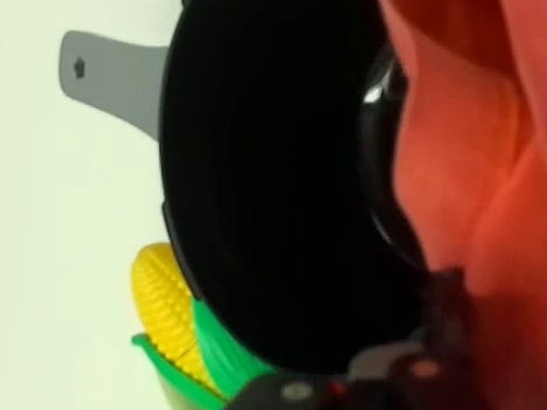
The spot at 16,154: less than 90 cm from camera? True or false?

true

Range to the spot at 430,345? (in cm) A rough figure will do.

about 13 cm

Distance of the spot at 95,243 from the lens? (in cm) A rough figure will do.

about 44 cm

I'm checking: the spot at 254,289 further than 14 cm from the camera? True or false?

true

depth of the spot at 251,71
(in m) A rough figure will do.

about 0.26 m

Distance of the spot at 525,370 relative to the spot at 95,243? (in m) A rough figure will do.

about 0.31 m

